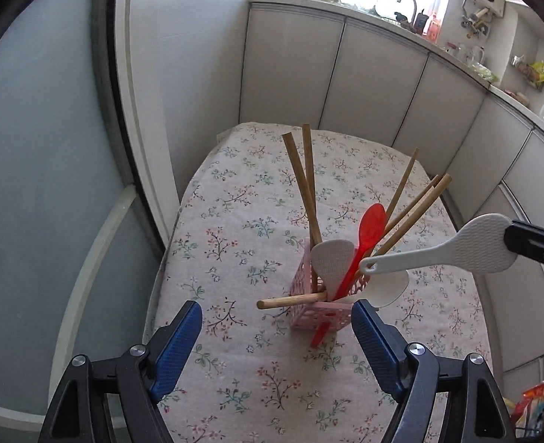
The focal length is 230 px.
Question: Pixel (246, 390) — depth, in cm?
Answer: 21.0

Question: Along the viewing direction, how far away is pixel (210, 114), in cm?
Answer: 70.2

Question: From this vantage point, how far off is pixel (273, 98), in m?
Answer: 0.980

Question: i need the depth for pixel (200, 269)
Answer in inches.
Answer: 11.9

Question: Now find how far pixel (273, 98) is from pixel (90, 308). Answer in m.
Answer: 1.073

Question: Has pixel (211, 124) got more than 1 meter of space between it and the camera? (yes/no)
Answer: no

